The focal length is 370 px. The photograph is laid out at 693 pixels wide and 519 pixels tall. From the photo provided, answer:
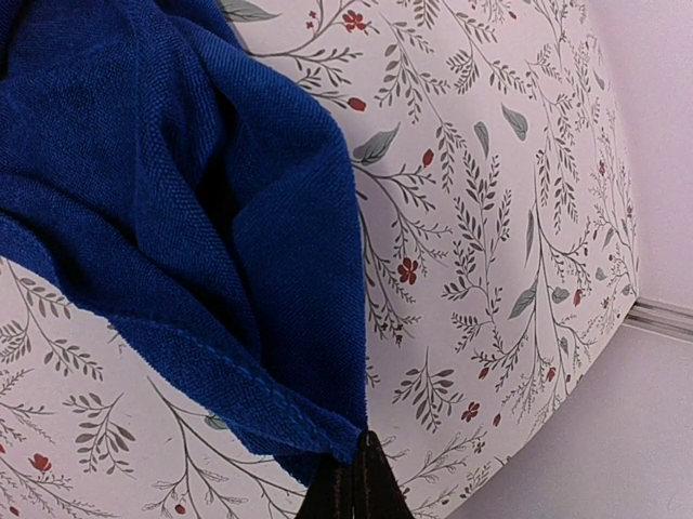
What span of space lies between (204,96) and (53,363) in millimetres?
133

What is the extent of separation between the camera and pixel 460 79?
0.656 feet

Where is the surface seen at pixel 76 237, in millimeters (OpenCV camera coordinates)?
(-102, -7, 112)

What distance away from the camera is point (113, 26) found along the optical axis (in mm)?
110

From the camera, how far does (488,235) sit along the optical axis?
0.225 meters

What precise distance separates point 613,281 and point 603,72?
223 millimetres

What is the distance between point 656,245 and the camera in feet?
1.155

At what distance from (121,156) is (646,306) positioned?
0.579m

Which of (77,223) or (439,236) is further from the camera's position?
(439,236)

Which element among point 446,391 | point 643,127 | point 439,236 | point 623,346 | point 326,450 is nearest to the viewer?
point 326,450

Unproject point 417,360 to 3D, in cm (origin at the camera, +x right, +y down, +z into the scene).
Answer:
(4.1, 6.2, 21.2)

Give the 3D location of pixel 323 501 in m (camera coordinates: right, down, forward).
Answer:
(-0.005, 0.047, 0.060)

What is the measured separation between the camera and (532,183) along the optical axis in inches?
9.44

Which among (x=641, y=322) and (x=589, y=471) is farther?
(x=641, y=322)

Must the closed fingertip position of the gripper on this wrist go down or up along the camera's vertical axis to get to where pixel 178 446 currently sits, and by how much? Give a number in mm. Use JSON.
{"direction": "down", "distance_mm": 42}

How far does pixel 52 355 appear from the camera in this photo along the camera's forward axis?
0.404 feet

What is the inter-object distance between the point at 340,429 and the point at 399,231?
125mm

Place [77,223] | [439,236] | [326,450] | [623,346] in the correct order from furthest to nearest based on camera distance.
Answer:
[623,346]
[439,236]
[77,223]
[326,450]

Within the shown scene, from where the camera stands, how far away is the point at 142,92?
0.368ft

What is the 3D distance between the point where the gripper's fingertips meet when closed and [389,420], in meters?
0.127

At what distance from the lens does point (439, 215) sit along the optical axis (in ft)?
0.670

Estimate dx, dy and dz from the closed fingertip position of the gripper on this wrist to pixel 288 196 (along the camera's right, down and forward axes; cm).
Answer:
(-2.3, -7.4, 3.6)

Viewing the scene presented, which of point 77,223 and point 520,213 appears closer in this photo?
point 77,223

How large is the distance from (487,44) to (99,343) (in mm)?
281

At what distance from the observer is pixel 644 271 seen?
1.244 feet

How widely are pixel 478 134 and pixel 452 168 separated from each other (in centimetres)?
3.2

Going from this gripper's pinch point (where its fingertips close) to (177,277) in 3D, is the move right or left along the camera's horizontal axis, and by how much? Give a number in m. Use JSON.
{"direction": "left", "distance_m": 0.061}
